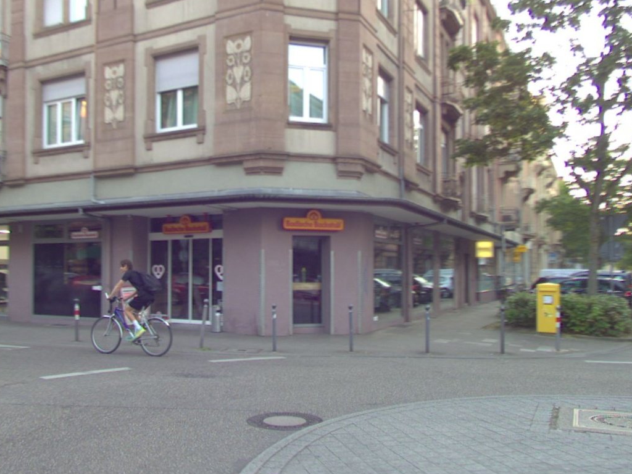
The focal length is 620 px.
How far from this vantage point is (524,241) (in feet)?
163

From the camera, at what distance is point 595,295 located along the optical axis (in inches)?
705

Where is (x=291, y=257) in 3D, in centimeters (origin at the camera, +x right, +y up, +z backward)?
(-61, -47, -1466)

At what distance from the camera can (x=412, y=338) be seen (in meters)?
15.1

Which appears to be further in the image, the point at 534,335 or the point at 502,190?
the point at 502,190

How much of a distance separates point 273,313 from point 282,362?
11.8ft

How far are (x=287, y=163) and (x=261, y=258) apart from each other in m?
2.35

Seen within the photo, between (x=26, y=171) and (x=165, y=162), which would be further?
(x=26, y=171)

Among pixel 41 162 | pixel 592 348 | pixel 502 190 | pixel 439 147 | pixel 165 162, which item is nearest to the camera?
pixel 592 348

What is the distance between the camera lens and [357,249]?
604 inches

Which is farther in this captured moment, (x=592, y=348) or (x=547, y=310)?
(x=547, y=310)

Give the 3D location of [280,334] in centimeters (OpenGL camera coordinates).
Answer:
(-85, -224, -1449)

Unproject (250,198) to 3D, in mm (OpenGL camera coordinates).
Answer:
(-1434, 814, -13339)

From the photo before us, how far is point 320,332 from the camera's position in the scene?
15.2 m

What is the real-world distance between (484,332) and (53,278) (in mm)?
12140

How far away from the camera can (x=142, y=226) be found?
53.7 ft

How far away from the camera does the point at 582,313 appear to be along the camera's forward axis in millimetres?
16514

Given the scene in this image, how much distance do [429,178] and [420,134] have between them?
155 cm

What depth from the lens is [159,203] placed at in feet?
46.6

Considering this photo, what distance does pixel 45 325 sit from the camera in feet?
55.9

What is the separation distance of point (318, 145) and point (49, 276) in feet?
28.3

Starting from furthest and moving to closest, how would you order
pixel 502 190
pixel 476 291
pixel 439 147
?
pixel 502 190, pixel 476 291, pixel 439 147

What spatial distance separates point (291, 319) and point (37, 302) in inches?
316
